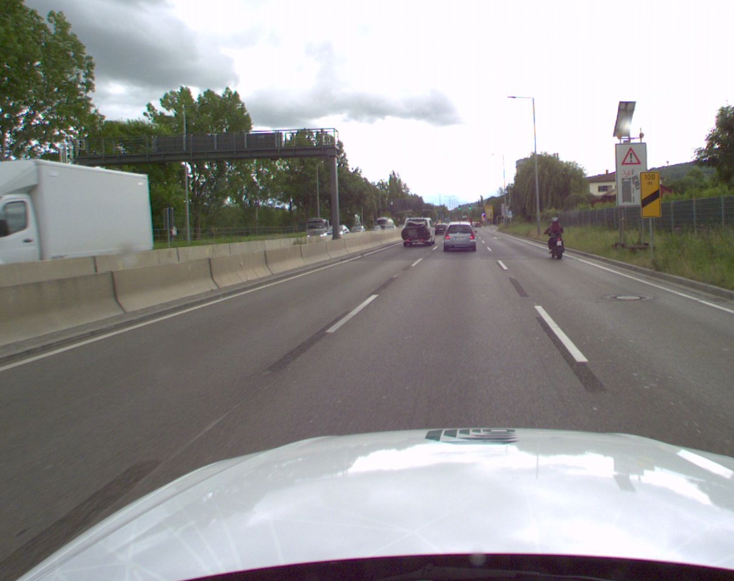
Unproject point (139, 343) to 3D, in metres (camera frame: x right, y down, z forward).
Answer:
(-2.90, 0.63, 8.06)

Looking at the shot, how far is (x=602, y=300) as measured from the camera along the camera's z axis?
9.89 meters

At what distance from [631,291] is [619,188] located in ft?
35.0

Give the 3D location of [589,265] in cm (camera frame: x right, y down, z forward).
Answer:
(763, -80, 1779)

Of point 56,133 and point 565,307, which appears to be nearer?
point 565,307

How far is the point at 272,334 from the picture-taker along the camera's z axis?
811 cm

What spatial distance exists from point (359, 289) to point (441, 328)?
18.6ft

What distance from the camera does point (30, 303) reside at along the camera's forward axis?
8.59m

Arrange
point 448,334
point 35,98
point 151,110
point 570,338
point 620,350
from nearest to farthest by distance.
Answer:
point 620,350 < point 570,338 < point 448,334 < point 35,98 < point 151,110

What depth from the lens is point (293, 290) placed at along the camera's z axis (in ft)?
44.2

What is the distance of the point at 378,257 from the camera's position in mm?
25532

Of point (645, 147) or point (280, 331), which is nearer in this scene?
point (280, 331)

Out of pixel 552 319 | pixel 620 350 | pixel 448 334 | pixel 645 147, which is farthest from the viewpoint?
pixel 645 147

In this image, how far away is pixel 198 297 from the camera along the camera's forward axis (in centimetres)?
1233

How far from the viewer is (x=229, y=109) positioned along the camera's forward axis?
2538 inches

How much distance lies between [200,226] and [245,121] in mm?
12924

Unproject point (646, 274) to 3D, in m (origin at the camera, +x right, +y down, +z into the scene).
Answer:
(7.77, -0.39, 14.22)

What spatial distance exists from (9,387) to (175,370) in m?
1.43

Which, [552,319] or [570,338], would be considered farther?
[552,319]

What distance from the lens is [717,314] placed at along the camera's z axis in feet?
26.6

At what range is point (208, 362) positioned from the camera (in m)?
6.80

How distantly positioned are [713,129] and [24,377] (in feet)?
116

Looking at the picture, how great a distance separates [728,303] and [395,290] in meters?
6.86
